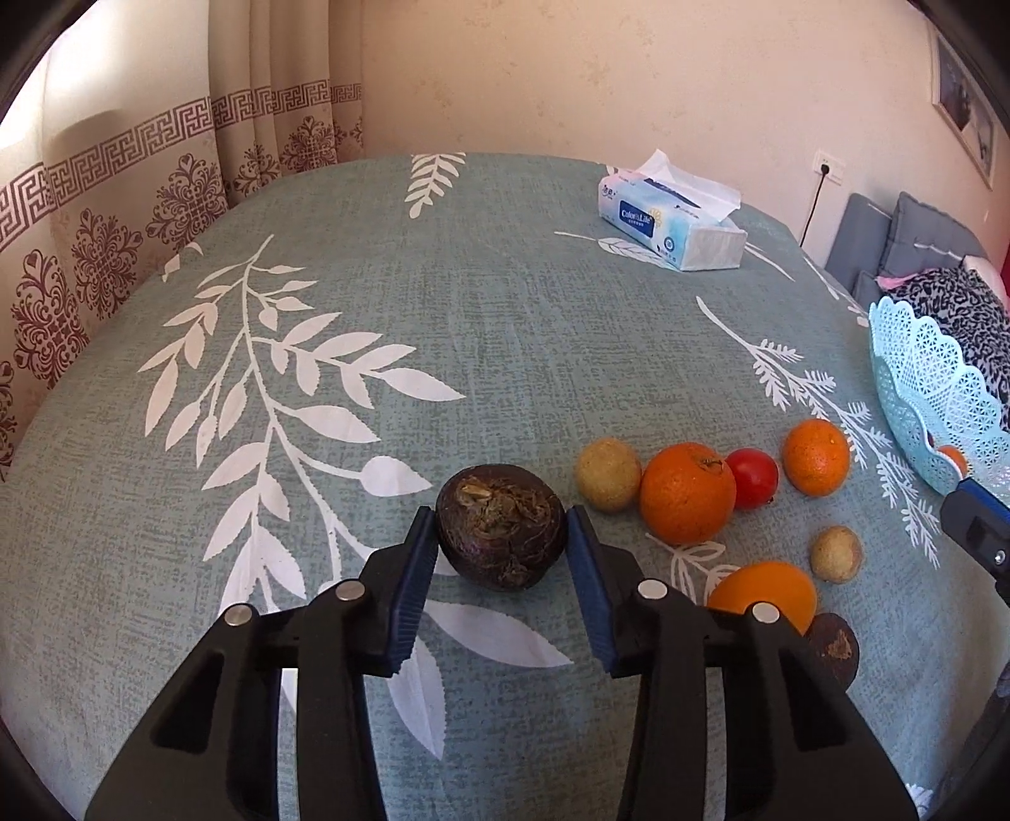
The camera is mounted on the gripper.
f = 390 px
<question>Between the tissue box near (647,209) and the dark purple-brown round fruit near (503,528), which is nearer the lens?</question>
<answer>Closer: the dark purple-brown round fruit</answer>
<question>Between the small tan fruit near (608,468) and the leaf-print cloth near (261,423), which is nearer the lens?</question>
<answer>Closer: the small tan fruit</answer>
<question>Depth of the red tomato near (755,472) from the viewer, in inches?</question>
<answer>Close to 5.3 inches.</answer>
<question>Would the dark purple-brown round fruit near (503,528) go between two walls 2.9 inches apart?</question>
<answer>yes</answer>
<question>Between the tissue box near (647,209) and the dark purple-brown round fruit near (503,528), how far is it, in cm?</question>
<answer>Just about 30.0 centimeters.</answer>
